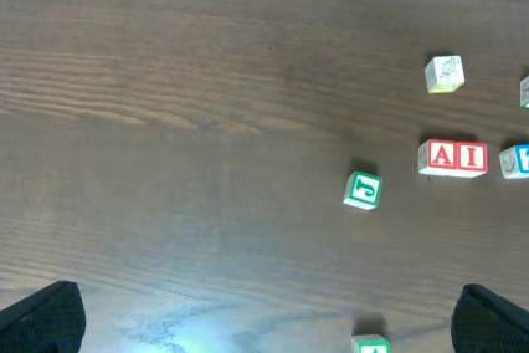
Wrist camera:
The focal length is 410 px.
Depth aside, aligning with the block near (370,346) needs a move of 10 centimeters right and 24 centimeters down.
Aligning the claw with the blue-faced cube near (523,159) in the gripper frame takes 26 centimeters right and 11 centimeters down.
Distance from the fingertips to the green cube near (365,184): 32 centimeters.
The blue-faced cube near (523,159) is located 41 centimeters from the end effector's fingertips.
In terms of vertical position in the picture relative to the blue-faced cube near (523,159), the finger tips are further down.
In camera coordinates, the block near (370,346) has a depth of 37 centimeters.
